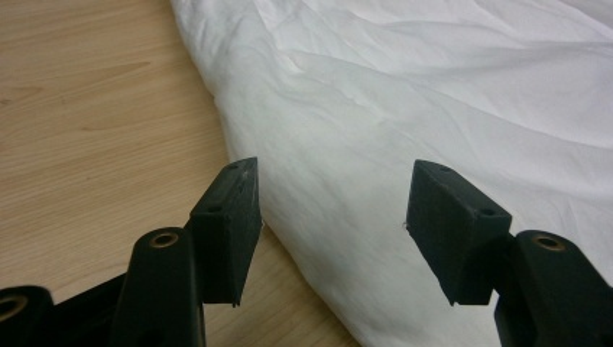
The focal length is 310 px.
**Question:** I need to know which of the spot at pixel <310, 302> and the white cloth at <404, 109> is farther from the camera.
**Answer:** the white cloth at <404, 109>

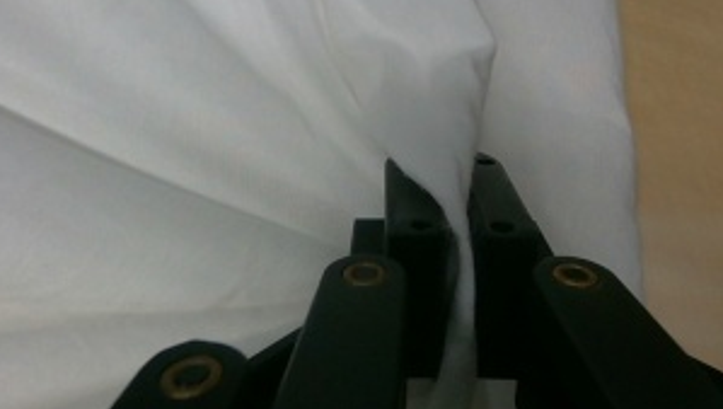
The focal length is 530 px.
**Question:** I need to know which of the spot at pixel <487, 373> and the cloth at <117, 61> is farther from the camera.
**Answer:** the cloth at <117, 61>

